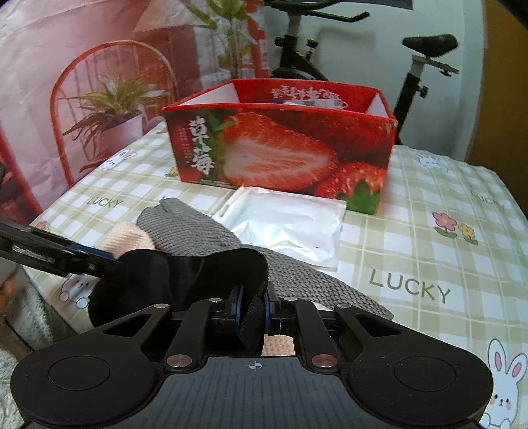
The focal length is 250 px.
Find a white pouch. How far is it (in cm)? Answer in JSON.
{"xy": [299, 227], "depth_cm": 27.4}
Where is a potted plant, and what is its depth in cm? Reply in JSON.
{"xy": [114, 119], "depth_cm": 56.6}
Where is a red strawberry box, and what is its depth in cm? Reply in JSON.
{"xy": [312, 137], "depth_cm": 26.0}
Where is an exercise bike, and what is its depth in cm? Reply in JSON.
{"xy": [294, 66], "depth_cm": 98.0}
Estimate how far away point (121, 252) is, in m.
0.241
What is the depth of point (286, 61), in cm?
98.1
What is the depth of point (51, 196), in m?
0.491
